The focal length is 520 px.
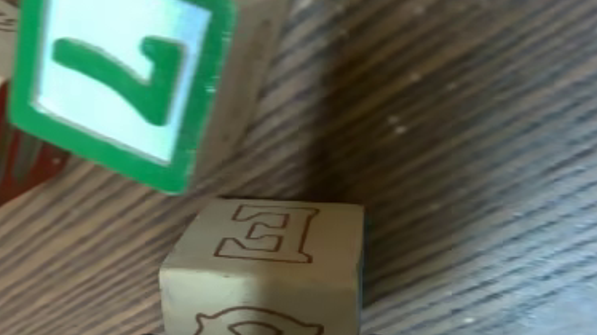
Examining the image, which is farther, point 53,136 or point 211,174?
point 211,174

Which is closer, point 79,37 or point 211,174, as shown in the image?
point 79,37

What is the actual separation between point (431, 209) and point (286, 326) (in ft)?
0.12

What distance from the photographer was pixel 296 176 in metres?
0.10

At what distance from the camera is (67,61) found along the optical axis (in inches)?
2.72

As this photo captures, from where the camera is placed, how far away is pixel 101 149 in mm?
73

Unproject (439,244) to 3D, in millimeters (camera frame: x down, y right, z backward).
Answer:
(15, 26, -101)

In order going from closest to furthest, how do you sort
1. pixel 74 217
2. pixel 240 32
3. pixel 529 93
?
pixel 240 32 < pixel 529 93 < pixel 74 217

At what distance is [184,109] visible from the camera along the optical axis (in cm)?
6.8

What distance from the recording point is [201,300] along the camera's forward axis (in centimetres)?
8.3

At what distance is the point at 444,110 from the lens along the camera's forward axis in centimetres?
9.2

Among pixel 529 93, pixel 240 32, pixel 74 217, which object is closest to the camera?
pixel 240 32

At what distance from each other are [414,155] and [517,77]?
0.02m

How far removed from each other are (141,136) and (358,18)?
0.138 ft

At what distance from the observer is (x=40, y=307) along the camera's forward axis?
129 millimetres

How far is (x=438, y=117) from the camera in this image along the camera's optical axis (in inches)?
3.64

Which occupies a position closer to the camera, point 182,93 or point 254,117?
point 182,93

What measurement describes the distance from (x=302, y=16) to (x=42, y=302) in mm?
98

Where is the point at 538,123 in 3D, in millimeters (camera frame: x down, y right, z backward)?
(-7, 39, -90)

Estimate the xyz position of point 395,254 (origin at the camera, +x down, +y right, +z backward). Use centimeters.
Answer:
(1.7, 1.9, -10.3)

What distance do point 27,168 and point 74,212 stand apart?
0.078ft

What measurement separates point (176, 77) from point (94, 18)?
0.044 feet

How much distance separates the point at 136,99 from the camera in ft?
0.23
